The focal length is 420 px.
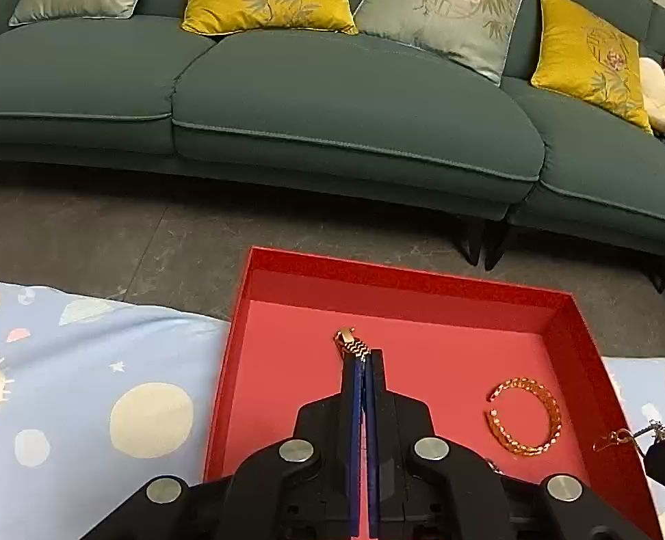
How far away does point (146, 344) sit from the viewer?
0.835ft

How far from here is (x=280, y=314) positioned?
0.958ft

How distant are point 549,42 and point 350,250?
83.5 centimetres

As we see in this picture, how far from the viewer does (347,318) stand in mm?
300

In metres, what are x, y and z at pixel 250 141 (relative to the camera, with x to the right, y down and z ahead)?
(-0.144, -0.219, 0.698)

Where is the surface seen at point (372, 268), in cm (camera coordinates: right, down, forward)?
(2.6, -0.1, 27.6)

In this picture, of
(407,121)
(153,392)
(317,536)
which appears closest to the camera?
(317,536)

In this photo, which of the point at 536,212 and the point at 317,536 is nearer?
the point at 317,536

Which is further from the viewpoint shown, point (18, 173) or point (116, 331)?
point (18, 173)

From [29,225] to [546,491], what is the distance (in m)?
1.112

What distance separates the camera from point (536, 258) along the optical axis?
3.576ft

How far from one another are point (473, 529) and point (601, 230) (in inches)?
39.42

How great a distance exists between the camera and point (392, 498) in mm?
73

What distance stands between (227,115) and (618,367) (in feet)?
2.190

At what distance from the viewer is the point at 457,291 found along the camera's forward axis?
11.39 inches

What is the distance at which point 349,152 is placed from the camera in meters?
0.714

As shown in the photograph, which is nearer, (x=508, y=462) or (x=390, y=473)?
(x=390, y=473)

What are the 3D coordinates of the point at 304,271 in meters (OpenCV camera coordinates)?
(-0.018, 0.001, 0.278)

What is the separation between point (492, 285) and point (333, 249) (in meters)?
0.699

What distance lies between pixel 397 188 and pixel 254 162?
0.902 ft

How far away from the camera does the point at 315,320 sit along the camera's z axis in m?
0.294

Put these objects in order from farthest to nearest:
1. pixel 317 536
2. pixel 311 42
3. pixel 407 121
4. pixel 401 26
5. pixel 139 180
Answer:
pixel 139 180, pixel 401 26, pixel 311 42, pixel 407 121, pixel 317 536

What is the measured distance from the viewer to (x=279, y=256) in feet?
0.883
